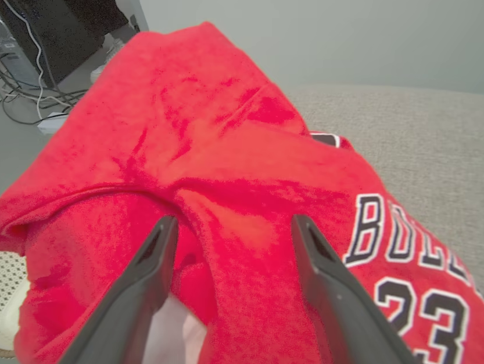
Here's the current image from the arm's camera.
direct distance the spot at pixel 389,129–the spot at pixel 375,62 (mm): 305
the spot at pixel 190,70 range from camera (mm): 155
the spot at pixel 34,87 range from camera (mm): 1289
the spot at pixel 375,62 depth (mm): 487
